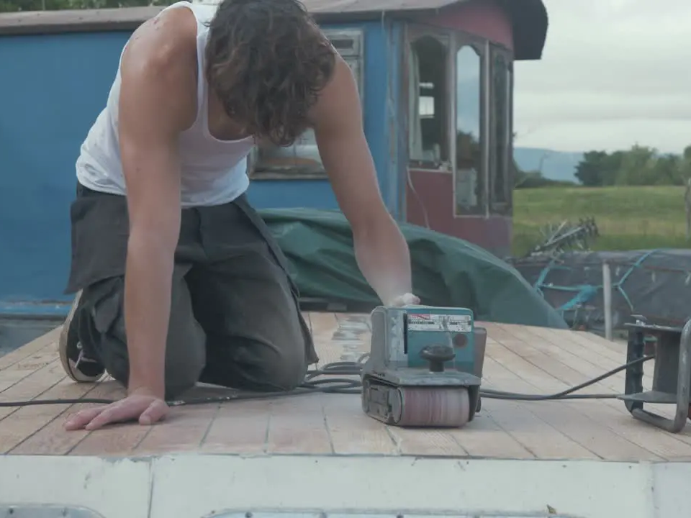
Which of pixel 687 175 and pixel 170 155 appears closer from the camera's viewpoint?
pixel 170 155

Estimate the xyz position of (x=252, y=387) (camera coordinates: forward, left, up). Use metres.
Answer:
(2.80, 0.25, -0.34)

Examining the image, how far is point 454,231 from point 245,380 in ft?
11.9

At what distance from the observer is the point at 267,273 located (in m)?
2.91

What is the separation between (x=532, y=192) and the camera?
92.7 feet

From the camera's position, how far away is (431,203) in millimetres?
6005

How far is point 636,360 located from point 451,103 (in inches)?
155

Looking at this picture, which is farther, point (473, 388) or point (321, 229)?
point (321, 229)

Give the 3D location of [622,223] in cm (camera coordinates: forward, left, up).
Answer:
(2734, -725, 93)

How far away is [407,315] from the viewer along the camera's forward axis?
7.07ft

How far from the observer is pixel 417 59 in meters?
5.79

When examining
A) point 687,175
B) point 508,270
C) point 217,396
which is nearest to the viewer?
point 217,396

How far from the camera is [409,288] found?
2.54m

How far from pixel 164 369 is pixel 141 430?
1.23ft

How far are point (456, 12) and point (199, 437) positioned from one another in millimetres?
4574

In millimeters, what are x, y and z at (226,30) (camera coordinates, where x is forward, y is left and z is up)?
(2108, 238, 457)

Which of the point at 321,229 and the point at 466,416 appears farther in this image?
the point at 321,229

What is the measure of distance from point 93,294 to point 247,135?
2.07 ft

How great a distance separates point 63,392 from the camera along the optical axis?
269cm

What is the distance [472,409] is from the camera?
2.11 meters

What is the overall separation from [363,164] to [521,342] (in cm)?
164

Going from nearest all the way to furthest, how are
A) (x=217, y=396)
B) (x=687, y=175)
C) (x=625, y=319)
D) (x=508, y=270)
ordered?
(x=217, y=396)
(x=508, y=270)
(x=625, y=319)
(x=687, y=175)

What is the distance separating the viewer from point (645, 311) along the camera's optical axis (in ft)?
21.3
